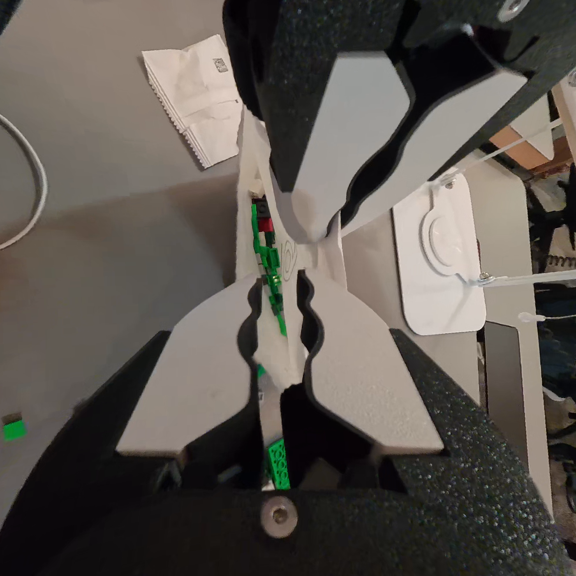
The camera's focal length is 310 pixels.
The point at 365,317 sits 3.9 in from the camera.
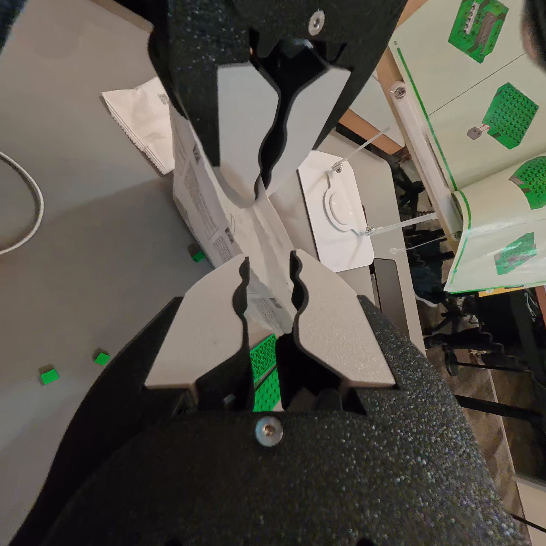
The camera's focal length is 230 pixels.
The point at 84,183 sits 8.3 in from the camera.
